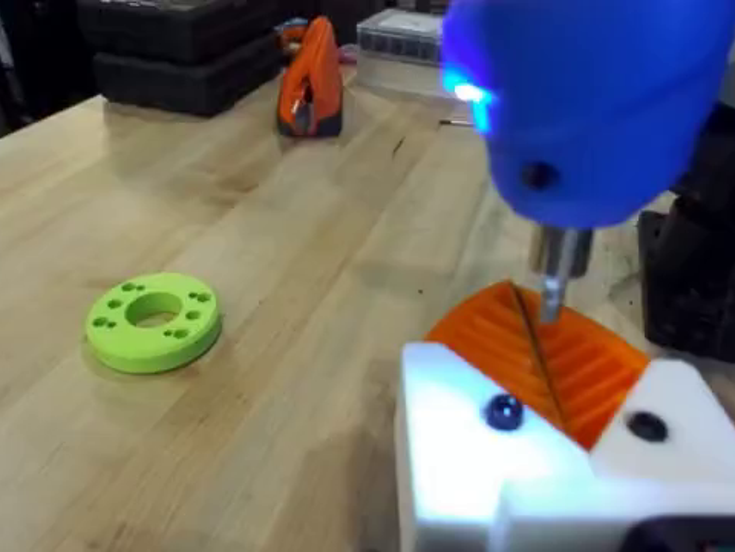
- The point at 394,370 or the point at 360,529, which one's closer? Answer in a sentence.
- That's the point at 360,529.
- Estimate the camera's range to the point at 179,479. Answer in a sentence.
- It's roughly 311 millimeters from the lens.
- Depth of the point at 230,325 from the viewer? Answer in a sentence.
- It's about 411 millimeters away.
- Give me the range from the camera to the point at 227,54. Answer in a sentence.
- The point at 227,54 sits about 730 millimeters away.
